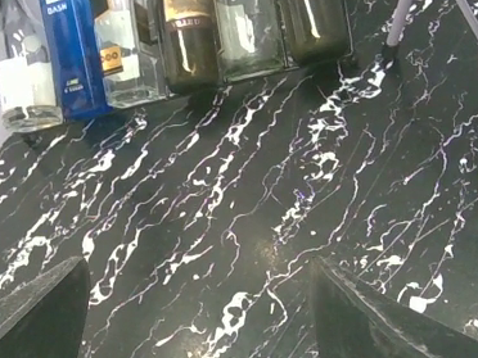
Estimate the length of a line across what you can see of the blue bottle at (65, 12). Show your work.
True size ≈ 7.0 cm
Edge pixels: (42, 17), (90, 8)
Apparent size = √((90 − 42)² + (17 − 8)²) = 49 px
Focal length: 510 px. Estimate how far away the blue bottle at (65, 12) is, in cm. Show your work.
Distance = focal length × true size / apparent size = 510 × 7.0 / 49 = 72.9 cm
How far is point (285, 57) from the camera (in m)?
0.64
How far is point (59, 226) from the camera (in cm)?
64.1
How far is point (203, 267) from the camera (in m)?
0.52
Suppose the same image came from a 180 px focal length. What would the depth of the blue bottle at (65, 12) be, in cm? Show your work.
Distance = focal length × true size / apparent size = 180 × 7.0 / 49 = 25.7 cm
